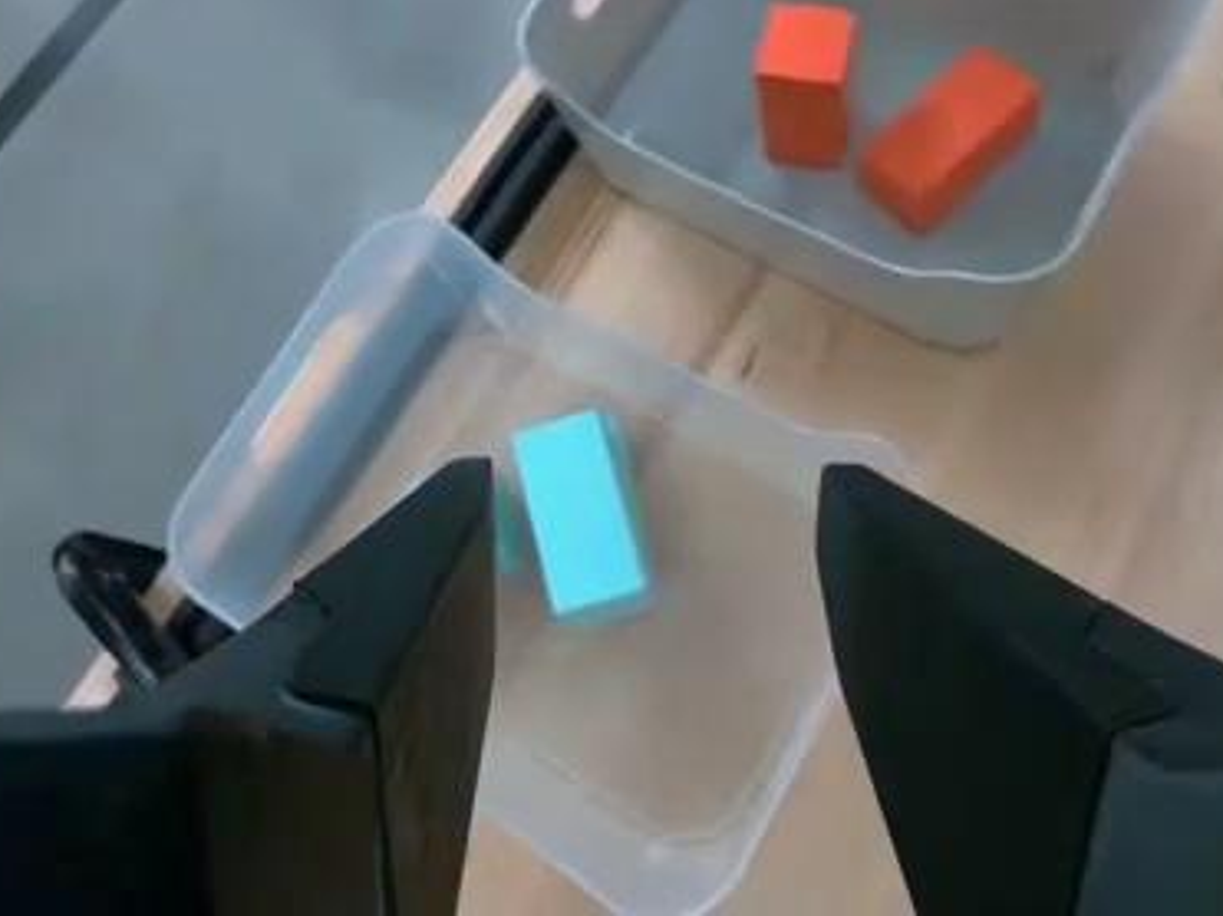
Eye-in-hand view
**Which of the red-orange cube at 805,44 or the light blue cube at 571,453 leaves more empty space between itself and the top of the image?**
the light blue cube

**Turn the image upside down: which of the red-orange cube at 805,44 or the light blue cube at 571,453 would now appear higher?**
the light blue cube

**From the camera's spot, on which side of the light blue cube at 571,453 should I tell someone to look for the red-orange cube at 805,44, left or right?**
right

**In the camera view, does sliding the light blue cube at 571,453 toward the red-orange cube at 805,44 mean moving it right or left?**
right

